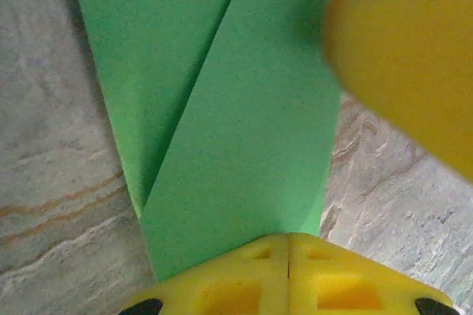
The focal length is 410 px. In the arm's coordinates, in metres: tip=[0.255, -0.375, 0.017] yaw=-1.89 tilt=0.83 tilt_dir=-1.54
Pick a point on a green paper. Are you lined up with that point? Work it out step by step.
Green paper: pixel (241, 177)
Where the gripper would land if it went straight down: (274, 251)
Offset right in the image ≈ -0.014 m
Offset up in the image ≈ 0.023 m
Image right, in the arm's axes = (cos(yaw), sin(yaw)) = (cos(-1.89), sin(-1.89)) = (-0.314, -0.949)
Image up, in the arm's axes = (-sin(yaw), cos(yaw)) = (0.949, -0.314)
Move = offset right · image right + offset up · image up = -0.014 · (-0.314, -0.949) + 0.023 · (0.949, -0.314) = (0.026, 0.006) m
New position = tip + move = (0.255, -0.375) + (0.026, 0.006) = (0.281, -0.369) m
Distance to move = √(0.026² + 0.006²) = 0.027 m
Lined up (within 0.02 m)? 0.027 ≥ 0.02, so no
